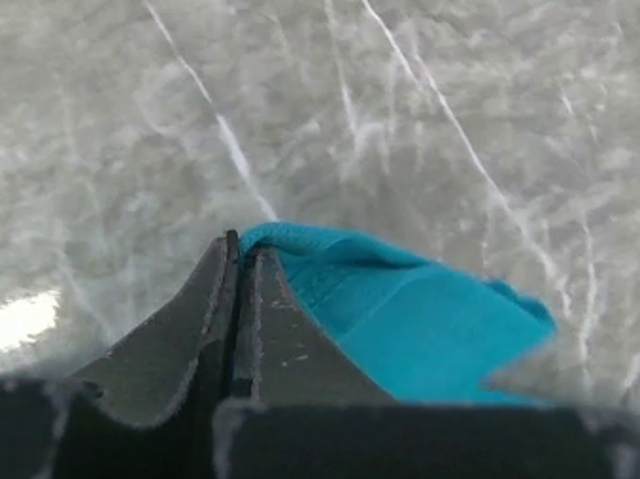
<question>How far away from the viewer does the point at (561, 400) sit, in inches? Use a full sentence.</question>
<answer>From where the picture was taken, the point at (561, 400) is about 14.8 inches away.</answer>
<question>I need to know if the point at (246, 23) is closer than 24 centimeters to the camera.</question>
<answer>no</answer>
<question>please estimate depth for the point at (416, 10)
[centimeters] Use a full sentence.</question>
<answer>From the viewpoint of this photo, the point at (416, 10) is 37.3 centimeters away.</answer>
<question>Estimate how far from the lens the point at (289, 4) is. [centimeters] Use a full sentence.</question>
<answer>The depth of the point at (289, 4) is 35.3 centimeters.</answer>
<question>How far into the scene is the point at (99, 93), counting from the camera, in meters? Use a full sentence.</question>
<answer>Relative to the camera, the point at (99, 93) sits at a depth of 0.323 meters.</answer>
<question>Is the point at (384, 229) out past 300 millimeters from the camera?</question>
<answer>yes</answer>
